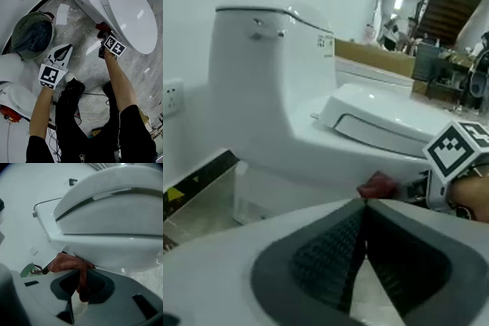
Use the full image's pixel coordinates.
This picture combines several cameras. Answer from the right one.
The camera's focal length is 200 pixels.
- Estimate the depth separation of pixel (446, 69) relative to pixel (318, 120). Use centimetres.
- 294.0 centimetres
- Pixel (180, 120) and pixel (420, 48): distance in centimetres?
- 438.5 centimetres
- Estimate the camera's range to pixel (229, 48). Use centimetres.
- 33.0 centimetres
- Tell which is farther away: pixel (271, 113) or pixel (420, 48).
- pixel (420, 48)
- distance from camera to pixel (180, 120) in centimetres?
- 53.6 centimetres
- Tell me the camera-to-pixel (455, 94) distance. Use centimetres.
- 340.3 centimetres
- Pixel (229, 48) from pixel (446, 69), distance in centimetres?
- 440.8 centimetres
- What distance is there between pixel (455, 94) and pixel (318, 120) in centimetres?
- 423.0 centimetres
